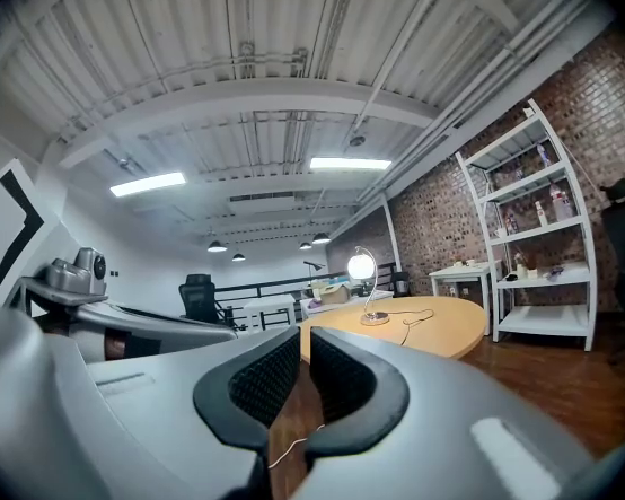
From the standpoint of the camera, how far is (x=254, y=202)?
3.33m

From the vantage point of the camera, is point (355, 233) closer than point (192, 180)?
No

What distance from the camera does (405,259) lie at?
3.32 meters

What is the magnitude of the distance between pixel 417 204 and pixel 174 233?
5990mm

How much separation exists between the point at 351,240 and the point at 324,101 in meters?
4.56

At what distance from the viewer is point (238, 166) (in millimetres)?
2570

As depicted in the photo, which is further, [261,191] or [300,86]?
[261,191]

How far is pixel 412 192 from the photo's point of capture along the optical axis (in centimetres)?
287.8

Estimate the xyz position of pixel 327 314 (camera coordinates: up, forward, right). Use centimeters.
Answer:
(-45.8, 117.1, 11.0)

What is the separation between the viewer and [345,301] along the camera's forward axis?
1.41 metres

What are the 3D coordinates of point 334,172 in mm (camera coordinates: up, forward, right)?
(1611, 3315, 466)

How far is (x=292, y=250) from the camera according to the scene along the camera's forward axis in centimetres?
534.9

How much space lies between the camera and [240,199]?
10.679ft

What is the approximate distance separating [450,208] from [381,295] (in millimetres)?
1925

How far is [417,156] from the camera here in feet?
7.55

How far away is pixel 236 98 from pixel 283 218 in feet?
12.00

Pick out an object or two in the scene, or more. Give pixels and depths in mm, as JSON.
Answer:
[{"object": "lamp", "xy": [362, 264], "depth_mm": 802}]

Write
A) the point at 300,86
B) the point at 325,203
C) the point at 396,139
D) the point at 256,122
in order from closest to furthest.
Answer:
the point at 300,86
the point at 256,122
the point at 396,139
the point at 325,203
